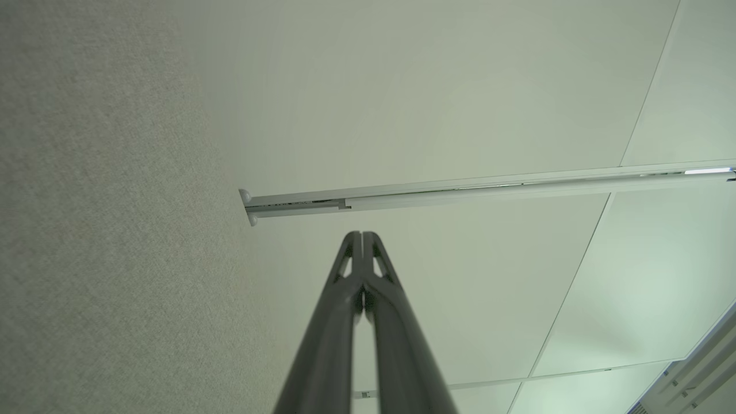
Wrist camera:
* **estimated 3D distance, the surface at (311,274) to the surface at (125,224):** 75 cm
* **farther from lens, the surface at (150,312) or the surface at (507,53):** the surface at (507,53)
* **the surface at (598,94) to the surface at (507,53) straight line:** 27 cm
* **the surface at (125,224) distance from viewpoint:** 18 cm
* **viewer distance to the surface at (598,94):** 68 cm
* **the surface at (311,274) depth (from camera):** 91 cm
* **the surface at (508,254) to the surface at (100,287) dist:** 98 cm
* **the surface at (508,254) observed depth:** 92 cm
